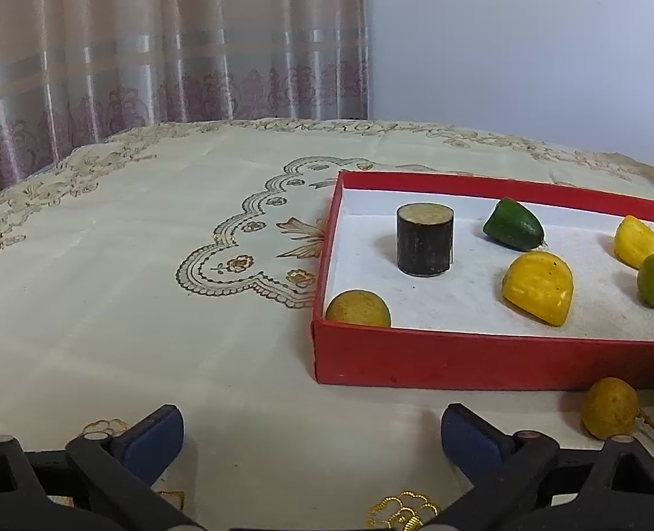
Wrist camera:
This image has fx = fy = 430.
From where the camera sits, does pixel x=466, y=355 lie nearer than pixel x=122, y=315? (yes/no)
yes

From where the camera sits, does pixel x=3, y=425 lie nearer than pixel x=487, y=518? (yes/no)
no

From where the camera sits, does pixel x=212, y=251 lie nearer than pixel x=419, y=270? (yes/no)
no

